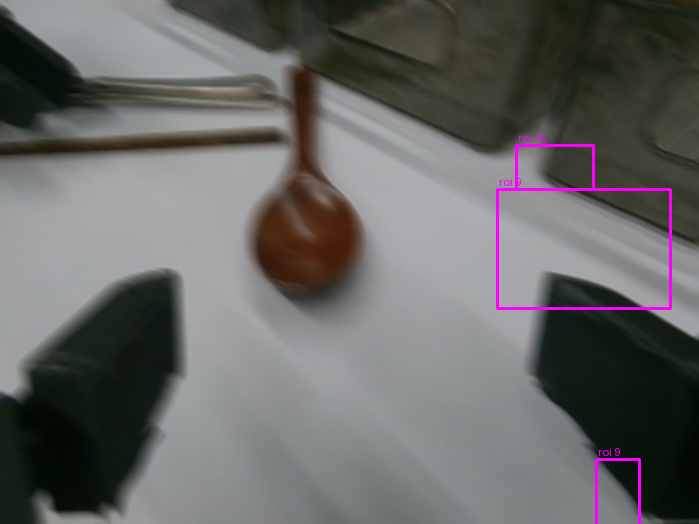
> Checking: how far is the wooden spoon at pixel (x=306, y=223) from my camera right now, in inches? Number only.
7.2
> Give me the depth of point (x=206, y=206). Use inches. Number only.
8.2
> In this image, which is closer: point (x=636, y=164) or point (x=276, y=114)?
point (x=636, y=164)
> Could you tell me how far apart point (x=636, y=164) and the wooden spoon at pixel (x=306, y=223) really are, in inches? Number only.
5.0
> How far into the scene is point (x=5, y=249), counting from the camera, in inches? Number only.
7.6
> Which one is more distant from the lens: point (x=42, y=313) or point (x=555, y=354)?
point (x=42, y=313)
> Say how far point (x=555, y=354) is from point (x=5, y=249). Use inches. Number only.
8.4
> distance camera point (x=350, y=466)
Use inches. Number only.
5.2
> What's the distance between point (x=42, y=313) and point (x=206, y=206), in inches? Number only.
3.1
